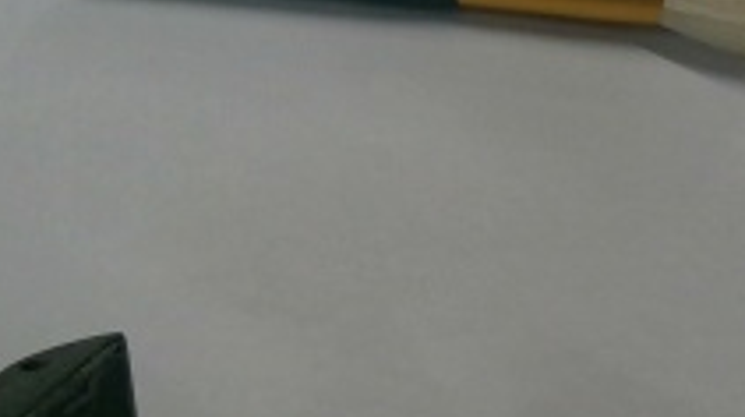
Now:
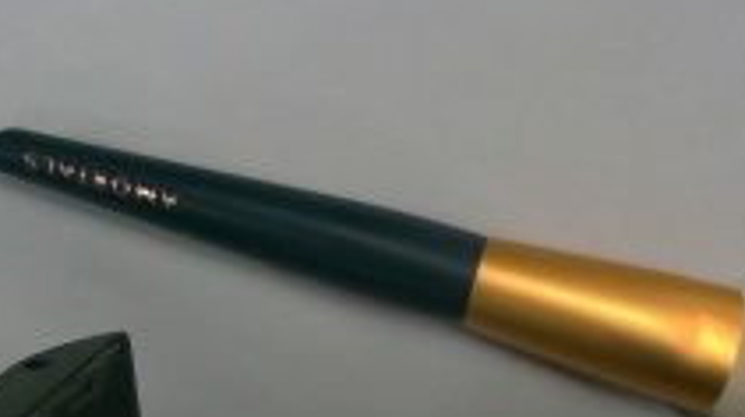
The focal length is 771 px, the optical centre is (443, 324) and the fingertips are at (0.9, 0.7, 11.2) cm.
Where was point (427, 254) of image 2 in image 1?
out of view
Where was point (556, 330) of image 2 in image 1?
out of view
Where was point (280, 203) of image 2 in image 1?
out of view
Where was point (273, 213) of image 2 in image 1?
out of view
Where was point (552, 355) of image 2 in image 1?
[529, 3]
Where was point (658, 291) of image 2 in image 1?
out of view
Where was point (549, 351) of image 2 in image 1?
[526, 0]
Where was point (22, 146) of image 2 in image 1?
out of view
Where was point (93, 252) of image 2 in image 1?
[159, 25]
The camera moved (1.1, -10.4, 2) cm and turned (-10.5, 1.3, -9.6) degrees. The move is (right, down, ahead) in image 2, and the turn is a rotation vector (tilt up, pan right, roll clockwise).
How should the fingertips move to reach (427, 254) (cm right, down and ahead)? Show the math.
Match in image 1: out of view, so can't triangulate
Depth: about 13.5 cm
Right of the camera = (x - centre x) * depth / focal length = (427 - 443) * 13.5 / 771 = -0.3 cm
Down from the camera = (y - centre y) * depth / focal length = (254 - 324) * 13.5 / 771 = -1.2 cm
From the fingertips = (right, down, depth) - fingertips = (-0.3, -1.2, 13.5) - (0.9, 0.7, 11.2) = (-1.2, -1.9, 2.3) cm
If I closed now, would that point be between the fingertips? no
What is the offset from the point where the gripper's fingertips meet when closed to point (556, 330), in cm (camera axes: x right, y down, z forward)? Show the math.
Match in image 1: out of view, so can't triangulate
Depth: about 13.5 cm
Right of the camera = (x - centre x) * depth / focal length = (556 - 443) * 13.5 / 771 = 2.0 cm
Down from the camera = (y - centre y) * depth / focal length = (330 - 324) * 13.5 / 771 = 0.1 cm
From the fingertips = (right, down, depth) - fingertips = (2.0, 0.1, 13.5) - (0.9, 0.7, 11.2) = (1.1, -0.6, 2.3) cm
If I closed now, would that point be between the fingertips? no
